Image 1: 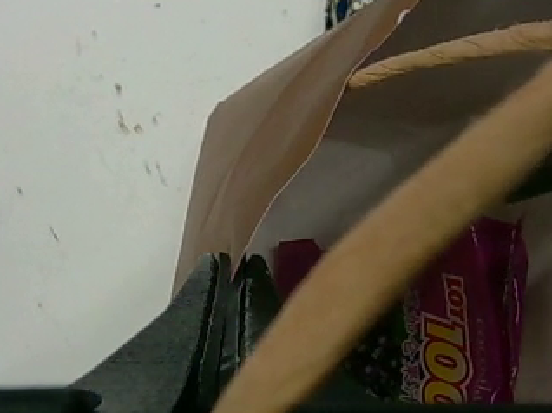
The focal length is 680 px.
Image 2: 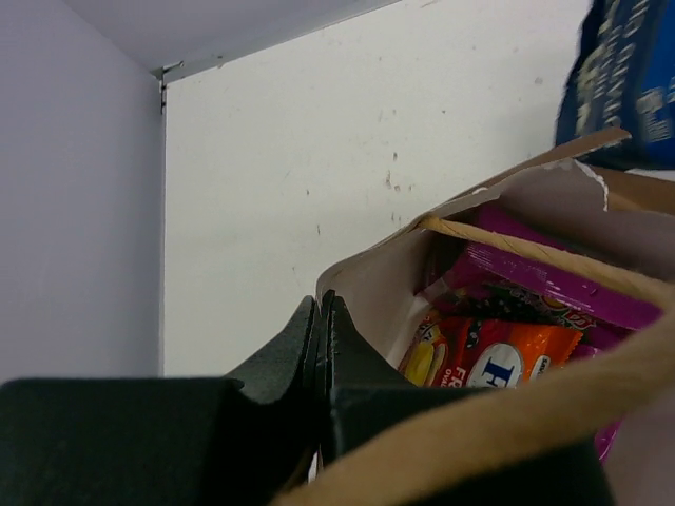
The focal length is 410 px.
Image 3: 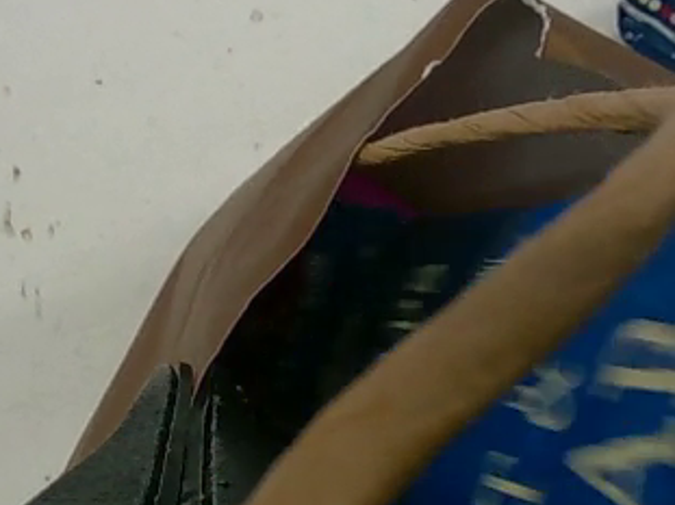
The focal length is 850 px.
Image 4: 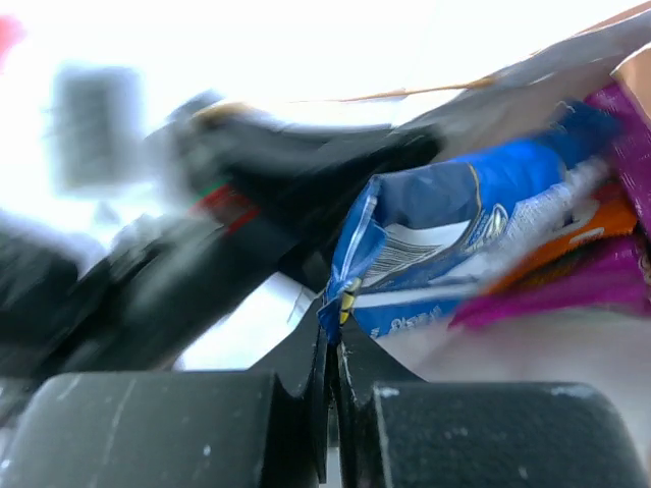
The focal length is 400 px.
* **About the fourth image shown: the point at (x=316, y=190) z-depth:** 19.6 cm
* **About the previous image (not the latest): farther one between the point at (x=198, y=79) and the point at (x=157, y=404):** the point at (x=198, y=79)
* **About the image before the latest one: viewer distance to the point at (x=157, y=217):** 44.7 cm
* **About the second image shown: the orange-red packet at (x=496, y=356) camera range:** 27.7 cm
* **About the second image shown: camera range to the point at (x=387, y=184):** 44.8 cm
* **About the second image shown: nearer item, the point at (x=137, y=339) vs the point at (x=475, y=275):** the point at (x=475, y=275)
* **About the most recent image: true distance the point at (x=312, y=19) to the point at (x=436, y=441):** 65.3 cm
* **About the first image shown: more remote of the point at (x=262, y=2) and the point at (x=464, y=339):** the point at (x=262, y=2)
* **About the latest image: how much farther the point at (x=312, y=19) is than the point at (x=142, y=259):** 40.2 cm
